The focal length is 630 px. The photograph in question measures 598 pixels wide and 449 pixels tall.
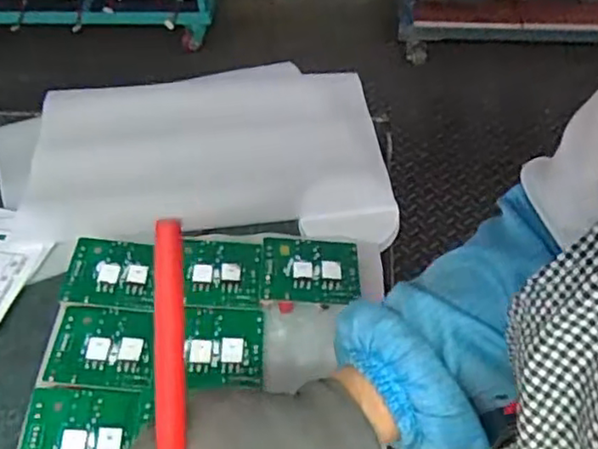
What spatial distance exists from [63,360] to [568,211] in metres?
0.38

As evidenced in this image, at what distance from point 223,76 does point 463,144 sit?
3.990 ft

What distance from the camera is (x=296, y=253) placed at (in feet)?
1.80

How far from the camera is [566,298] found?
23.0 cm

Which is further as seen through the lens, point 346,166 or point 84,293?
point 346,166

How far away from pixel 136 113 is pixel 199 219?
7.76 inches

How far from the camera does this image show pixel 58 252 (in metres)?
0.62

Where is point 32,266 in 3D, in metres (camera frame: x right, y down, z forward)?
(-0.259, 0.041, 0.613)

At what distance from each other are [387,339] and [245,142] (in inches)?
16.22

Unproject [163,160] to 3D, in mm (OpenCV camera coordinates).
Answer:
(-149, -71, 694)

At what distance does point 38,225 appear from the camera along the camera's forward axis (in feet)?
2.10

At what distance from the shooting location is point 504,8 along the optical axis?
2.09 m

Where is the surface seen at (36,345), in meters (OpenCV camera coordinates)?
(-0.234, 0.108, 0.563)

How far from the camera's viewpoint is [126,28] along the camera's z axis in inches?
94.90

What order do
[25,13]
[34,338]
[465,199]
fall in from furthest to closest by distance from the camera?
1. [25,13]
2. [465,199]
3. [34,338]

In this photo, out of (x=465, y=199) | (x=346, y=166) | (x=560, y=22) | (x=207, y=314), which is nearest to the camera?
(x=207, y=314)

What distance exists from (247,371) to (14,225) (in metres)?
0.32

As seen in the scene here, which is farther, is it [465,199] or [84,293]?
[465,199]

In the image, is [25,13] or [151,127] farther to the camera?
[25,13]

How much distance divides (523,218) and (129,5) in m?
2.28

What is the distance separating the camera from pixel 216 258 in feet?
1.81

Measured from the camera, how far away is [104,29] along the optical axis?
2.45 meters

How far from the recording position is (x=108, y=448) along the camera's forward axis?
0.45 meters
